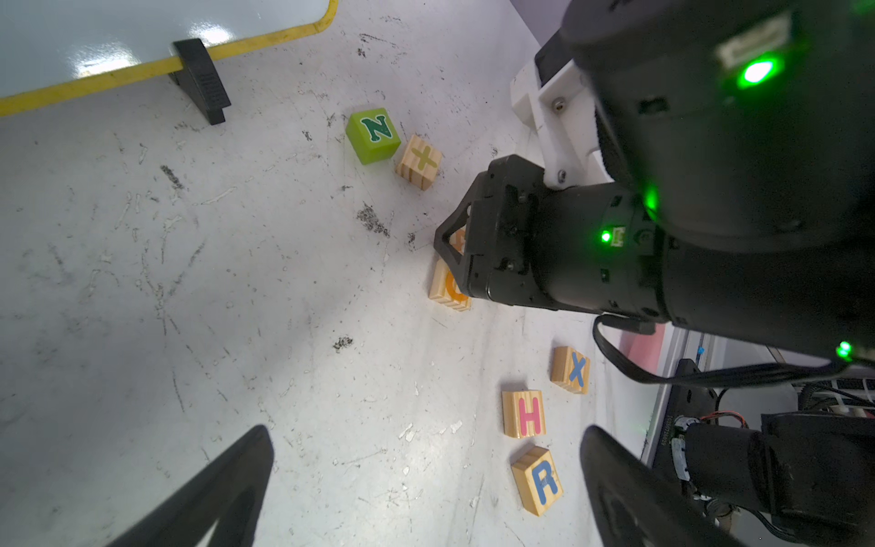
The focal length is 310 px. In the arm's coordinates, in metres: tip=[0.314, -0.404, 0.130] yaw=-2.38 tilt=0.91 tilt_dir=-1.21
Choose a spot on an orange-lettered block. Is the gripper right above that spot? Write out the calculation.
Orange-lettered block: at (445, 291)
Where the gripper would land: (349, 416)
Offset right in the picture ≈ 0.060 m
Offset up in the picture ≈ 0.078 m
Picture right, in the arm's axes = (cos(yaw), sin(yaw)) = (cos(-2.38), sin(-2.38)) = (-0.724, -0.690)
Picture up, in the arm's axes = (-sin(yaw), cos(yaw)) = (0.690, -0.724)
Move = offset right * picture right + offset up * picture up = 0.060 * (-0.724, -0.690) + 0.078 * (0.690, -0.724) = (0.010, -0.098) m
Target = tip + move = (0.314, -0.404) + (0.010, -0.098) = (0.324, -0.502) m
Length of the move = sqrt(0.010^2 + (-0.098)^2) = 0.099 m
Lined up (within 0.02 m)? 0.099 >= 0.02, so no
